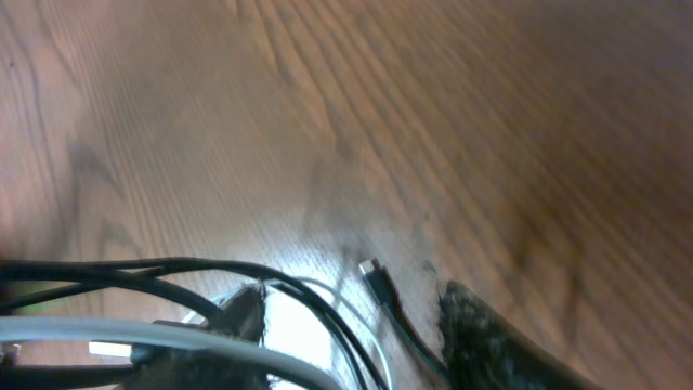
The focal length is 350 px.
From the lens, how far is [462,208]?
207mm

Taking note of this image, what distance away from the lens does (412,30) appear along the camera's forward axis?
0.239 m

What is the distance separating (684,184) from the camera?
0.561ft

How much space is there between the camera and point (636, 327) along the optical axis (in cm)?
16.9

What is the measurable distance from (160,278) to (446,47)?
0.278 metres

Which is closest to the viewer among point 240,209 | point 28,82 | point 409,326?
point 409,326

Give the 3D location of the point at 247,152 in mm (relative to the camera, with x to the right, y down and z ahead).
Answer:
(-74, -32, 273)

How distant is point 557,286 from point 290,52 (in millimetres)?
239

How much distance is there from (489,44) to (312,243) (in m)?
0.171

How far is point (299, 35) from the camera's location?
0.273 meters

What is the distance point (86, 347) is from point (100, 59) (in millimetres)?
284

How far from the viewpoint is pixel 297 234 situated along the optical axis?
0.805 feet

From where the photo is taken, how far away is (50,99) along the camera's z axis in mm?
388

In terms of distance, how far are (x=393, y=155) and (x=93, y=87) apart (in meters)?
0.332

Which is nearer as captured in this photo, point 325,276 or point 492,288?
point 492,288

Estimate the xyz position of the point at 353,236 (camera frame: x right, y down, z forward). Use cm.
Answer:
(0.7, 2.8, 23.0)

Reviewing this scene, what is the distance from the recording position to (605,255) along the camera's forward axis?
0.178m

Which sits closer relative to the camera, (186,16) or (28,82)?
(186,16)

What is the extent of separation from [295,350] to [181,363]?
185 millimetres

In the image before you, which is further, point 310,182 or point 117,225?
point 117,225

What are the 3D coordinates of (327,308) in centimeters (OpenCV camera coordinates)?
(-1.0, 7.5, 22.8)

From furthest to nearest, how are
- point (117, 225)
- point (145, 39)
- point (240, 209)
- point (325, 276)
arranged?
point (145, 39), point (117, 225), point (240, 209), point (325, 276)

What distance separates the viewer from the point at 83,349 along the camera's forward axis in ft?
1.000
